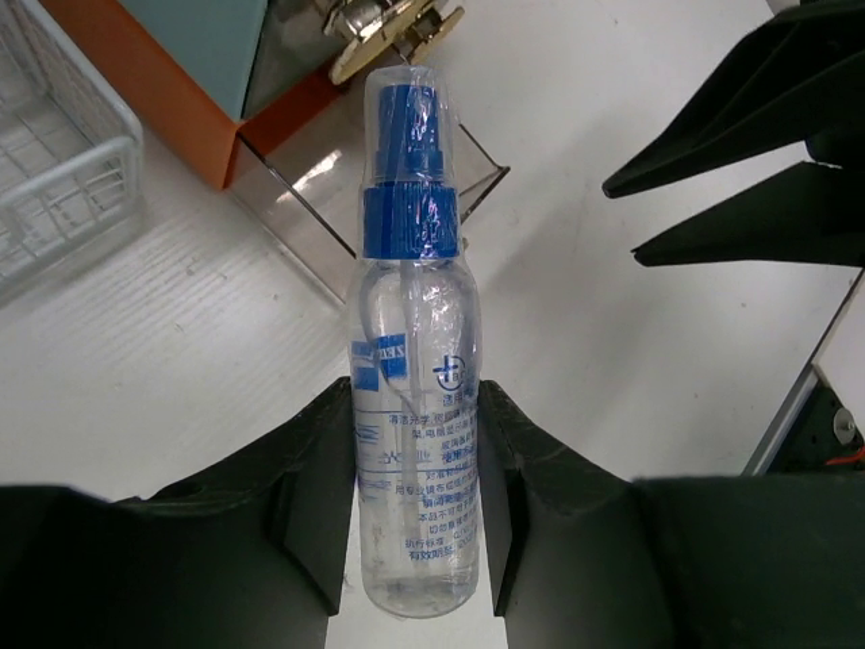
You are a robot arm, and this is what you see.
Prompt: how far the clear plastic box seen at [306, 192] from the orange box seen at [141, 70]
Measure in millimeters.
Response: 89mm.

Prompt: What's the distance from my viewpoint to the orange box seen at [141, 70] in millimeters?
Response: 191mm.

